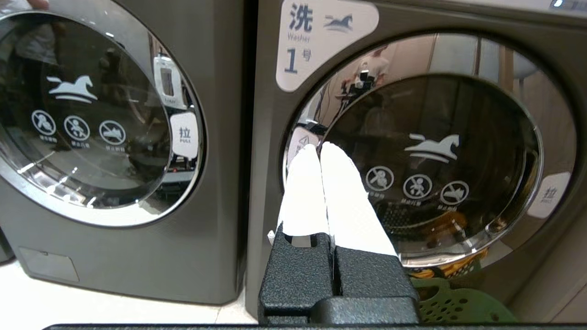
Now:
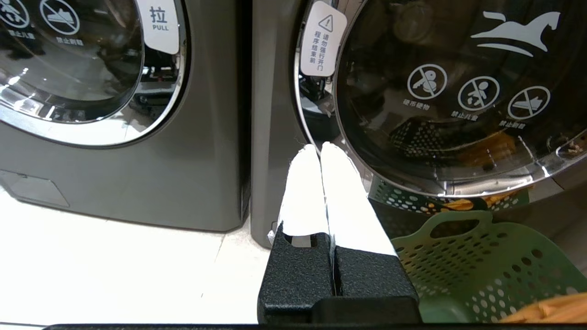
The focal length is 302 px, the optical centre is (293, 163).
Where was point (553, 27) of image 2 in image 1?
[456, 144]
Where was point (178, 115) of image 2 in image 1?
[192, 200]
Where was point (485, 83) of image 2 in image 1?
[421, 179]
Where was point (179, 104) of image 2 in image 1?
[193, 191]
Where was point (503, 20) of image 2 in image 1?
[423, 139]
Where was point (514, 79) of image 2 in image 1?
[440, 177]
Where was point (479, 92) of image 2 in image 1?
[418, 186]
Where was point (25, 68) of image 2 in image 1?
[75, 168]
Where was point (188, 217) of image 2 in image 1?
[188, 290]
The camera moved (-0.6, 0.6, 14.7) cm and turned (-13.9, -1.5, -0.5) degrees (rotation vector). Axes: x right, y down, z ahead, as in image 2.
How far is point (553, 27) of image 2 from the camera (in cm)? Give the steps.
Match in image 1: (456, 144)
Lens distortion: small
With the camera's turn undone = (456, 144) rotated by (13.9, 1.5, 0.5) degrees = (475, 68)
Shift in x = 475 − 553 = -78 px
Pixels from centre = 475 − 293 = 182 px
Depth = (focal length × move right − pixels from centre × move ahead) / shift = (302 × (-0.6) − 182 × 14.7) / (-78) = (-181.2 − 2675.4) / (-78) = -2856.6 / (-78) = 36.6 cm
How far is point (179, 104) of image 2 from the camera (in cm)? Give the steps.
Match in image 1: (193, 191)
Lens distortion: small
With the camera's turn undone = (193, 191) rotated by (13.9, 1.5, 0.5) degrees = (201, 117)
Shift in x = 201 − 179 = 22 px
Pixels from centre = 201 − 293 = -92 px
Depth = (focal length × move right − pixels from centre × move ahead) / shift = (302 × (-0.6) − (-92) × 14.7) / 22 = (-181.2 − (-1352.4)) / 22 = 1171.2 / 22 = 53.2 cm
